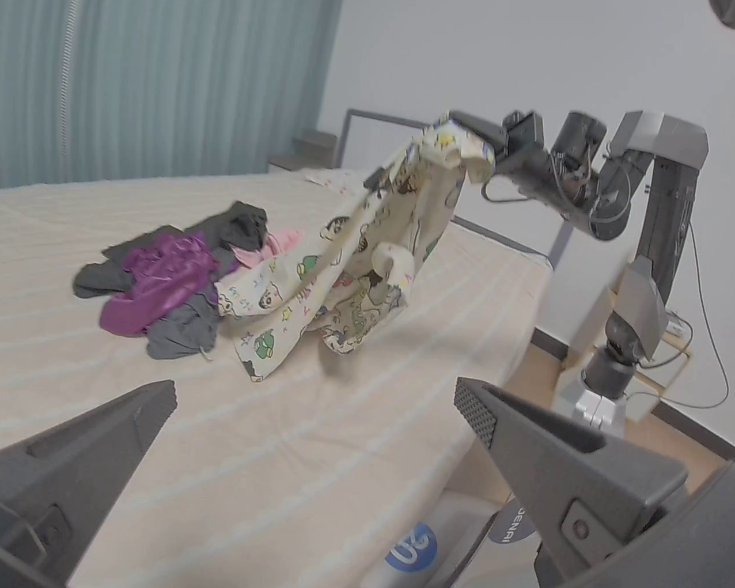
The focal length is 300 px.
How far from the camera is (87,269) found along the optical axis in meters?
0.444

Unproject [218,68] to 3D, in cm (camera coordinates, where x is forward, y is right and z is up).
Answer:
(118.2, -77.9, 121.1)

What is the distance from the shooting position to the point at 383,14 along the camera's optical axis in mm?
1352

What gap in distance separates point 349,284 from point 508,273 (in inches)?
34.49

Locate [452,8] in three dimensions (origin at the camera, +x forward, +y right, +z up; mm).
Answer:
(1138, 536, 1473)

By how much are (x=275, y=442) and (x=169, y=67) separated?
1.668m

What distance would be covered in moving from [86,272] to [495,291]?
3.522 ft

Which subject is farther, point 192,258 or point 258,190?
point 258,190

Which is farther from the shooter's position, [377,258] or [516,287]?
[516,287]

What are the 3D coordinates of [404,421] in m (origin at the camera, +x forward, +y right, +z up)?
(0.449, 0.059, -0.193)

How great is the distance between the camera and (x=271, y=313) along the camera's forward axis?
0.440m

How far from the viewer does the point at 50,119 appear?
2.248 feet

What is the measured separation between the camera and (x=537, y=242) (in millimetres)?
1351

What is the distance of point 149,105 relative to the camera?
102.5 centimetres

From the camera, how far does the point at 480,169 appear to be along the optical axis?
0.928 feet

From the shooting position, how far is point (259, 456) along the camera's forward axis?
0.338 m

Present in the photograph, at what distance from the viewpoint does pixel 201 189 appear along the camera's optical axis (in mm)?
1070

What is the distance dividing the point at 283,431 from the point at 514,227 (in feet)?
4.590

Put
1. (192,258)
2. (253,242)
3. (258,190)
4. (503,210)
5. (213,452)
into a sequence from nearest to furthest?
1. (213,452)
2. (192,258)
3. (253,242)
4. (258,190)
5. (503,210)

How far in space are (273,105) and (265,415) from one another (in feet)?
6.169

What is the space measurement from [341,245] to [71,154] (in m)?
1.514

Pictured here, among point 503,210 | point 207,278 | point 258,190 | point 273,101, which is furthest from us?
point 273,101

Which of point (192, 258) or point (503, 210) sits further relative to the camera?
point (503, 210)
